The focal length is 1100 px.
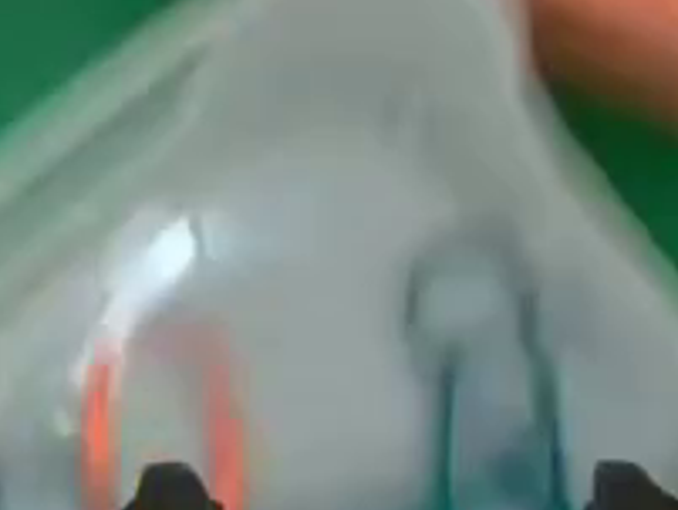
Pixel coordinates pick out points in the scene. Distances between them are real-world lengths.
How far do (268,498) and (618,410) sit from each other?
77 millimetres

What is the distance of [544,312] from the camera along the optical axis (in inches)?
9.22

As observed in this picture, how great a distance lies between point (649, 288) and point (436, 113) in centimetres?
5.9

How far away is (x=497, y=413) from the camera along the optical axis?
232 mm

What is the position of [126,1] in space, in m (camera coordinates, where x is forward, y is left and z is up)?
(0.234, 0.045, 0.053)

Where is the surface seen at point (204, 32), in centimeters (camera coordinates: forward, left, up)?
(22.8, 2.8, 4.5)

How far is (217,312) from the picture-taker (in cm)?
23.0

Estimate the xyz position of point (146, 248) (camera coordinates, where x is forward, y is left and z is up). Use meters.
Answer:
(0.230, 0.041, 0.001)

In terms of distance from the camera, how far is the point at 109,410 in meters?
0.226

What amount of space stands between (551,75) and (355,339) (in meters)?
0.071

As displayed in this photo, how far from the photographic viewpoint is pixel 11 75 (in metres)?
0.230

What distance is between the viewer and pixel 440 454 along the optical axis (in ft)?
0.754

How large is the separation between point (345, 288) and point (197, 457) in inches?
1.86

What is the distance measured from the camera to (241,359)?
229mm

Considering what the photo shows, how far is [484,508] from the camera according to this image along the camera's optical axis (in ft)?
0.753

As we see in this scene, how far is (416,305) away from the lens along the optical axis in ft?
0.764

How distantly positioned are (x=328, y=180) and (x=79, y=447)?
0.077 m
